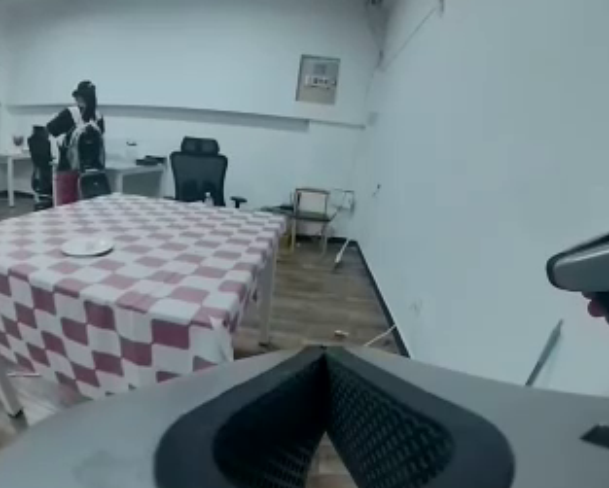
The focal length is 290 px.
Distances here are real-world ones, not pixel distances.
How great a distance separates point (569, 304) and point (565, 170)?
0.347 m

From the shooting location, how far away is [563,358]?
1.841 feet

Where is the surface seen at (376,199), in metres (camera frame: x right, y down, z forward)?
(0.692, -0.424, 2.751)

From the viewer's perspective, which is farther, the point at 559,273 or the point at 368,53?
the point at 368,53

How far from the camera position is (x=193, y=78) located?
3.024 meters

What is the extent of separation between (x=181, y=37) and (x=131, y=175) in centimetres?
174.5

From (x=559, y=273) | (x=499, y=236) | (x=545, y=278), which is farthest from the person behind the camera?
(x=499, y=236)

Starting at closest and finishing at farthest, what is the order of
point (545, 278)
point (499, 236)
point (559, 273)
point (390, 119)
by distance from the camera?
point (559, 273) → point (545, 278) → point (499, 236) → point (390, 119)

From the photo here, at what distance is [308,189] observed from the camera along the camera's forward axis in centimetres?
324.6

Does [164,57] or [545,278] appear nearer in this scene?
[545,278]

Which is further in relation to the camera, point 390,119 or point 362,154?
point 362,154

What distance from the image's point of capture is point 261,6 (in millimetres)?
2750

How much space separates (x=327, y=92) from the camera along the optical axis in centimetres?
306.1

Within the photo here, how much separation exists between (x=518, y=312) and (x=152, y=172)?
374.6 centimetres

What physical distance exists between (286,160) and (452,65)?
2292 millimetres

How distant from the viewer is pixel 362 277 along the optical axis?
8.968 ft

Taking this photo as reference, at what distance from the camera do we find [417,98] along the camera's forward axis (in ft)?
5.834

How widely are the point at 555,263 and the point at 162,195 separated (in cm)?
392.7

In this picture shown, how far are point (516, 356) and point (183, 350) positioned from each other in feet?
2.912

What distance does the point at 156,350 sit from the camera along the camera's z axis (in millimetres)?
598

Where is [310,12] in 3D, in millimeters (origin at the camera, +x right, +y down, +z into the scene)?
(42, -2644, 2769)

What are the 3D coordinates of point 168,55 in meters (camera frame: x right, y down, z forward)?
(-1.665, -2.206, 2.927)

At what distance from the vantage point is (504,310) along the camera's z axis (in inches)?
32.55
